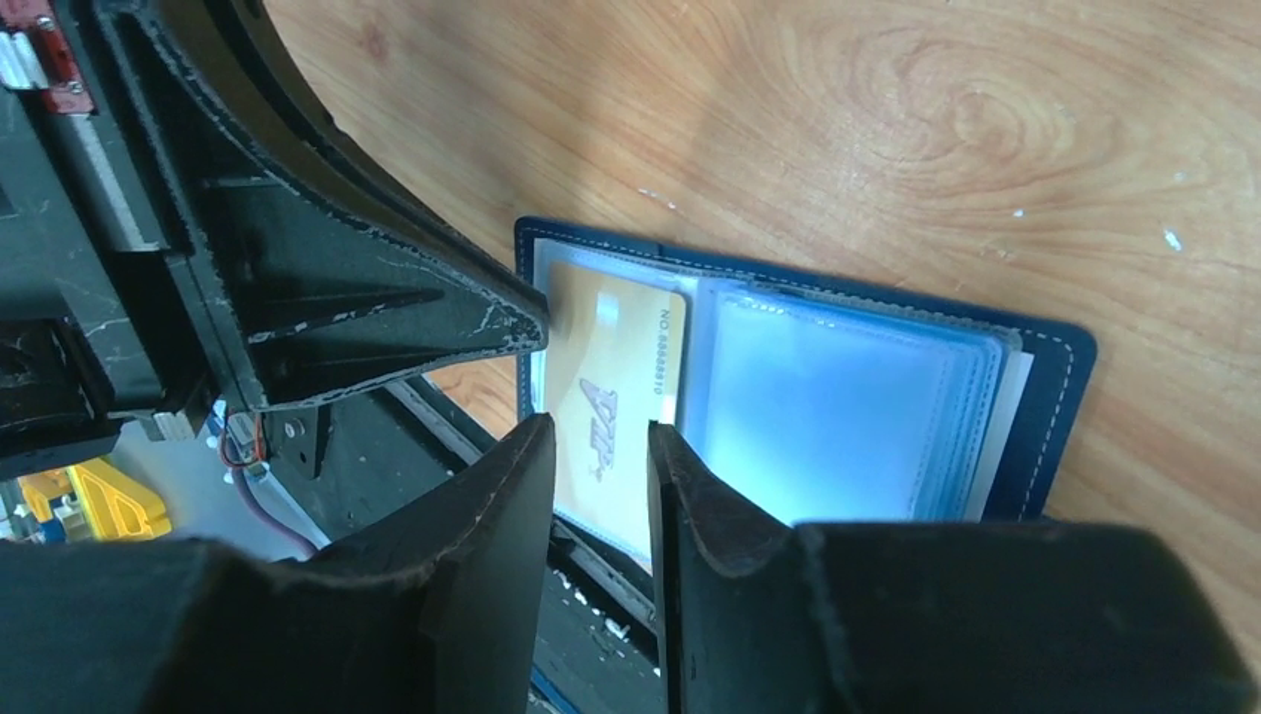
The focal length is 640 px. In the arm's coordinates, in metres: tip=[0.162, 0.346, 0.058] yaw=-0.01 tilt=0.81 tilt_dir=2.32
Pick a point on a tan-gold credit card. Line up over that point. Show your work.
Tan-gold credit card: pixel (619, 319)
Spot straight below the gripper: (682, 383)
Gap right in the image ≈ -0.022 m
Gap up in the image ≈ 0.015 m
Image right, in the arm's axes = (cos(yaw), sin(yaw)) = (cos(-0.01), sin(-0.01)) = (1.000, -0.010)
Image up, in the arm's axes = (-sin(yaw), cos(yaw)) = (0.010, 1.000)
Move = gap right × image right + gap up × image up = -0.022 × (1.000, -0.010) + 0.015 × (0.010, 1.000) = (-0.022, 0.015) m
Target = tip + move = (0.162, 0.346) + (-0.022, 0.015) = (0.140, 0.361) m
Length of the move = √((-0.022)² + 0.015²) = 0.027 m
Lined up to begin with (within 0.02 m)? 0.027 ≥ 0.02, so no
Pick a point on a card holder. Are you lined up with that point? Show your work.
Card holder: pixel (939, 380)
Spot straight below the gripper: (682, 383)
Gap right in the image ≈ 0.065 m
Gap up in the image ≈ 0.015 m
Image right, in the arm's axes = (cos(yaw), sin(yaw)) = (cos(-0.01), sin(-0.01)) = (1.000, -0.010)
Image up, in the arm's axes = (-sin(yaw), cos(yaw)) = (0.010, 1.000)
Move = gap right × image right + gap up × image up = 0.065 × (1.000, -0.010) + 0.015 × (0.010, 1.000) = (0.065, 0.014) m
Target = tip + move = (0.162, 0.346) + (0.065, 0.014) = (0.227, 0.360) m
Length of the move = √(0.065² + 0.014²) = 0.066 m
Lined up (within 0.02 m)? 0.066 ≥ 0.02, so no
